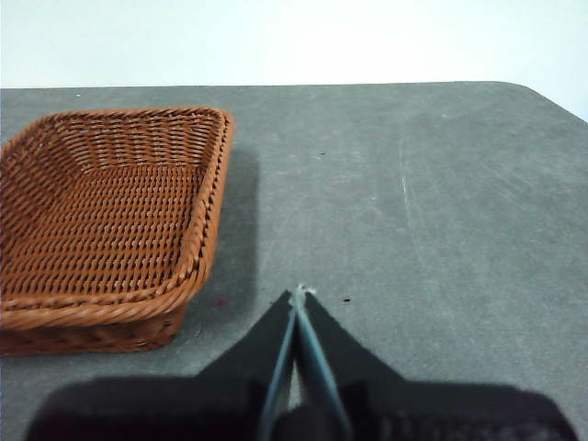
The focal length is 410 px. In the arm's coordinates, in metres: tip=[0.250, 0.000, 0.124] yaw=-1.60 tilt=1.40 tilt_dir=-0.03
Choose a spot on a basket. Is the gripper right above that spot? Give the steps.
Basket: at (111, 197)
Going straight down, the gripper lands: below the image
Gap right in the image ≈ -0.173 m
Gap up in the image ≈ 0.242 m
Image right, in the arm's axes = (cos(yaw), sin(yaw)) = (cos(-1.60), sin(-1.60)) = (-0.029, -1.000)
Image up, in the arm's axes = (-sin(yaw), cos(yaw)) = (1.000, -0.029)
Move = gap right · image right + gap up · image up = -0.173 · (-0.029, -1.000) + 0.242 · (1.000, -0.029) = (0.247, 0.166) m
New position = tip + move = (0.250, 0.000) + (0.247, 0.166) = (0.497, 0.166) m
Distance to move = √(0.247² + 0.166²) = 0.298 m
Lined up (within 0.02 m)? 0.298 ≥ 0.02, so no
